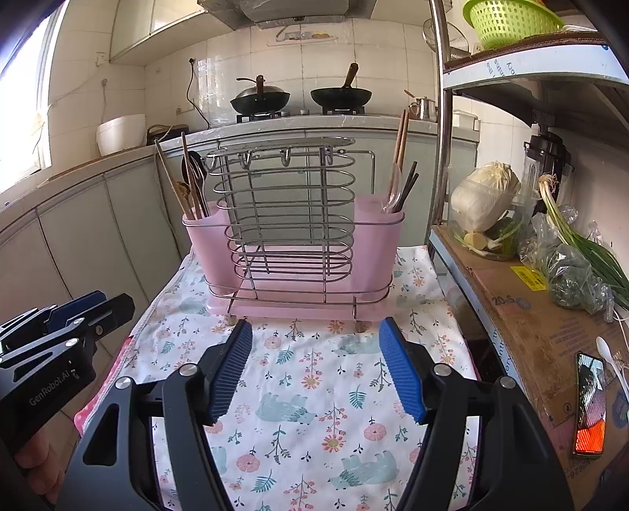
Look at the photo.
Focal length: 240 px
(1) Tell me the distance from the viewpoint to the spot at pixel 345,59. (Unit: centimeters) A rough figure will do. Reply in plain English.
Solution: From the lens, the spot at pixel 345,59 is about 113 centimeters away.
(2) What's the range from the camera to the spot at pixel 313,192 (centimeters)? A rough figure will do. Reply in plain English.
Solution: The estimated depth of the spot at pixel 313,192 from the camera is 105 centimeters.
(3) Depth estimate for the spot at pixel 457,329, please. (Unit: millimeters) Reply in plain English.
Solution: From the lens, the spot at pixel 457,329 is about 287 millimeters away.
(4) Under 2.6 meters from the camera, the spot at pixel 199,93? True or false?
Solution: true
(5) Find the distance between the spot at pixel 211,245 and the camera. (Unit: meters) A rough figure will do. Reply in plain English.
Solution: From where the picture was taken, the spot at pixel 211,245 is about 0.29 meters away.
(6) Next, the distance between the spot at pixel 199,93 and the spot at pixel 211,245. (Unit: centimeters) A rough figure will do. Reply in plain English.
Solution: The actual distance between the spot at pixel 199,93 and the spot at pixel 211,245 is close to 166 centimeters.
